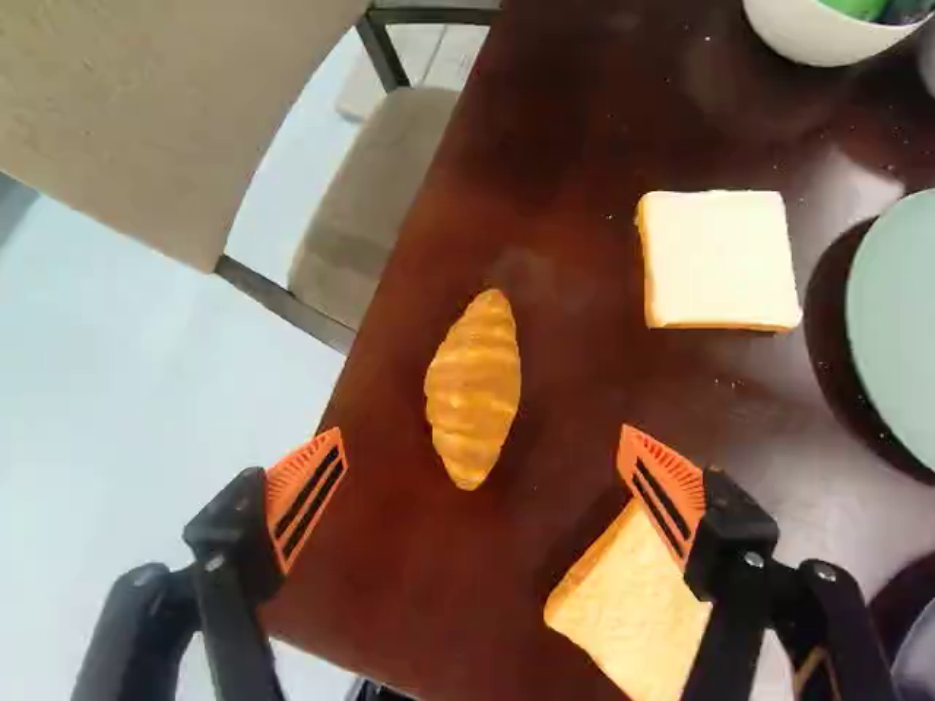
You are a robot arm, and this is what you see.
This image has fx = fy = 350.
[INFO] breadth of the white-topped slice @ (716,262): 116 millimetres
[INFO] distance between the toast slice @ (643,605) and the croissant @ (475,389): 185 millimetres
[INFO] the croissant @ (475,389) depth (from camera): 228 millimetres
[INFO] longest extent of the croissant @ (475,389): 135 millimetres
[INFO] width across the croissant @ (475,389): 67 millimetres
